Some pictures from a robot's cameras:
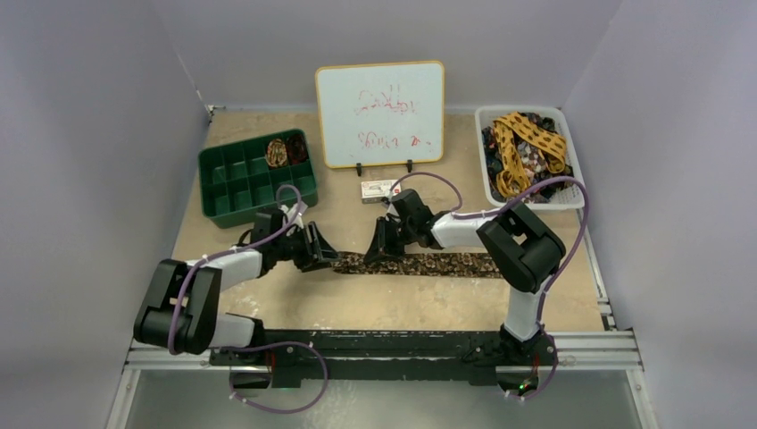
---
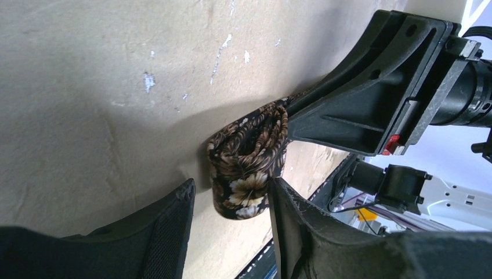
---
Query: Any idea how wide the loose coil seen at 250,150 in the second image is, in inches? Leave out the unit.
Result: 2.0
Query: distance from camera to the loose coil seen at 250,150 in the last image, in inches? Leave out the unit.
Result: 6.0
